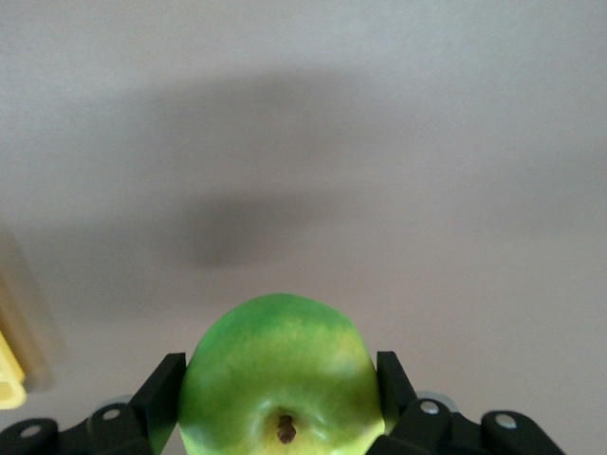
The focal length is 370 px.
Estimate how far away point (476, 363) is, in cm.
47.0
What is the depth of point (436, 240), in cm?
40.2
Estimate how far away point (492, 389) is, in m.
0.487
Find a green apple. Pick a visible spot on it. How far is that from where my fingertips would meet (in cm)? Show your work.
Where the fingertips would meet: at (281, 362), depth ≈ 16.4 cm
Green apple: at (281, 379), depth ≈ 12.6 cm
Ahead = object depth - fingertip depth = 12.6 - 16.4 = -3.8 cm
Right of the fingertips ≈ 0.2 cm
Down from the fingertips ≈ -0.8 cm
Distance = √(ahead² + right² + down²) = √((-3.8)² + 0.2² + (-0.8)²) = 3.9 cm
